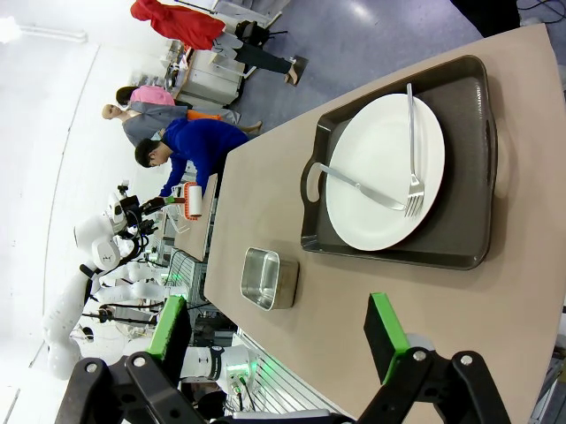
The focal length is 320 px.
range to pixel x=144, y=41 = 4.403 meters
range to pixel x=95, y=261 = 0.839 meters
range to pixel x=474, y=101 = 0.366 meters
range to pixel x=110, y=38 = 4.161 meters
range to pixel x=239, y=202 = 1.068 meters
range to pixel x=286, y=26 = 3.348 meters
